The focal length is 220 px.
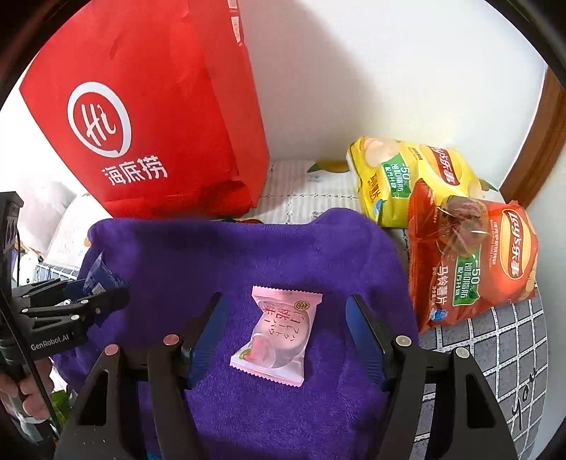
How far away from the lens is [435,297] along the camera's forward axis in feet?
0.42

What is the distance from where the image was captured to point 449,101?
7.01 inches

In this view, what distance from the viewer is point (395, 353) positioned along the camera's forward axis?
6.7cm

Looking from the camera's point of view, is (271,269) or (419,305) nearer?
(419,305)

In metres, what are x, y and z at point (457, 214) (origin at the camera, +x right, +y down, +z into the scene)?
(0.129, -0.020, 0.128)

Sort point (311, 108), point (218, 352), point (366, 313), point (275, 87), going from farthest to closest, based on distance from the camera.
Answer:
point (311, 108) > point (275, 87) > point (218, 352) > point (366, 313)

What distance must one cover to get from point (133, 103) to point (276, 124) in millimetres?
178

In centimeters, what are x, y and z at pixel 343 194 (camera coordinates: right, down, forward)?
(6.5, -5.4, 24.0)

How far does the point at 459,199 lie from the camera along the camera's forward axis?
0.14m

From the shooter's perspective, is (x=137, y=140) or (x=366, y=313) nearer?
(x=366, y=313)

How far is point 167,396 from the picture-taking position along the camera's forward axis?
45 mm

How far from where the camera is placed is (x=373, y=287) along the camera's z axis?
0.14 metres

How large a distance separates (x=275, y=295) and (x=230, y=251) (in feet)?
0.19

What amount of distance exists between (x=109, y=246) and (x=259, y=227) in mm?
196

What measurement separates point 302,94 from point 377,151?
0.359ft

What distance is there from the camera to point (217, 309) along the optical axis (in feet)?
0.31

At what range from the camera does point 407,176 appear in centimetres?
17.3

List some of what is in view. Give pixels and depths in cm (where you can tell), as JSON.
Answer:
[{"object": "checked cover", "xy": [502, 339]}, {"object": "orange chip bag", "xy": [474, 262], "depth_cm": 12.3}, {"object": "yellow chip bag", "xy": [407, 177], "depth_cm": 17.3}, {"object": "pink snack packet", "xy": [279, 332], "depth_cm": 14.6}, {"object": "purple towel", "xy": [219, 254], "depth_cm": 18.8}]
